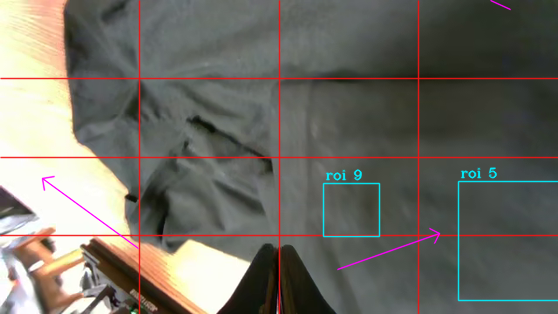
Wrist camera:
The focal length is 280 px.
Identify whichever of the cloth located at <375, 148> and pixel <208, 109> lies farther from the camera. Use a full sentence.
In terms of distance to the camera, between the cloth located at <375, 148> and pixel <208, 109> the larger belongs to pixel <208, 109>.
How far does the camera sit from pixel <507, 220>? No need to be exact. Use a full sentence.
Looking through the camera, pixel <507, 220> is about 131 millimetres away.
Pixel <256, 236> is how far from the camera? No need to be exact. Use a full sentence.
Relative to the camera, pixel <256, 236> sits at a depth of 217 millimetres.
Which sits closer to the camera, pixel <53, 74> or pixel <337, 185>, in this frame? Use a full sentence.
Between pixel <53, 74> and pixel <337, 185>, the one closer to the camera is pixel <337, 185>.
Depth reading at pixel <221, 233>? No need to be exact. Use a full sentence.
The picture puts pixel <221, 233> at a depth of 234 millimetres.
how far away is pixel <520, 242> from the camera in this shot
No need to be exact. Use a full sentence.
From where the picture was taken, pixel <520, 242> is about 131 millimetres away.
